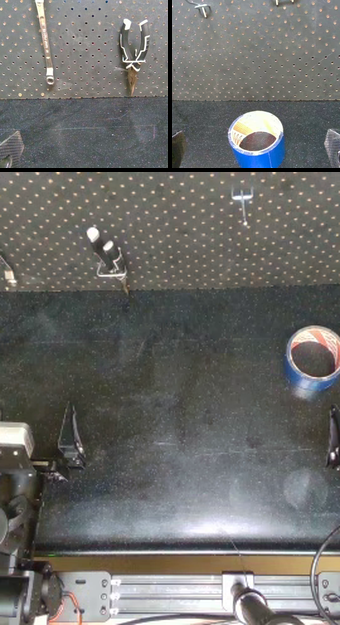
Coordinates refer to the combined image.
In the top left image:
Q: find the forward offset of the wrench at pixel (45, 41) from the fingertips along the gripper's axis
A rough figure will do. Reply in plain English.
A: Along where the gripper points, the separation between its tips and the wrench at pixel (45, 41) is 235 mm.
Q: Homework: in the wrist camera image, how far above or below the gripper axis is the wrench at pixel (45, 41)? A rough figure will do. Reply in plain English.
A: The up/down offset of the wrench at pixel (45, 41) from the tool axis, in the end effector's frame, is 9 mm up.
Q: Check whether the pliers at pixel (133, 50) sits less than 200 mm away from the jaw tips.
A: No.
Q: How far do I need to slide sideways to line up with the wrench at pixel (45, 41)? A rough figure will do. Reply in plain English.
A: In the left-right direction, the wrench at pixel (45, 41) is displaced from the claw by 110 mm to the left.
